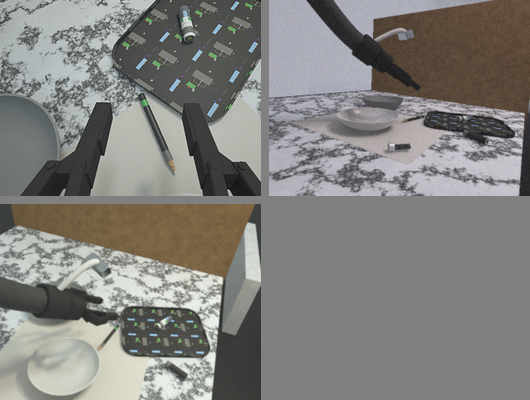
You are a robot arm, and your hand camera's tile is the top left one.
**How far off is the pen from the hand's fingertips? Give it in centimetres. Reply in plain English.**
The gap is 10.6 cm.

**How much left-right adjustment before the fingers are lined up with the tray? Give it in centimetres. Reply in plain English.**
About 10.9 cm to the right.

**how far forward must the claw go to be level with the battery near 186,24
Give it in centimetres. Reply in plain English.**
19.4 cm from the fingertips.

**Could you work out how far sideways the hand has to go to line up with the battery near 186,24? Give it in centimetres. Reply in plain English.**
Roughly 6.3 cm to the right.

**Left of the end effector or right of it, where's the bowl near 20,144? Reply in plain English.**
Pretty sure it's left.

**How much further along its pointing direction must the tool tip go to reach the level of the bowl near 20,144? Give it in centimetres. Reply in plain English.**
The bowl near 20,144 is 5.3 cm ahead.

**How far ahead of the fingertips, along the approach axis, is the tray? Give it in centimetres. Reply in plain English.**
The tray: 16.8 cm.

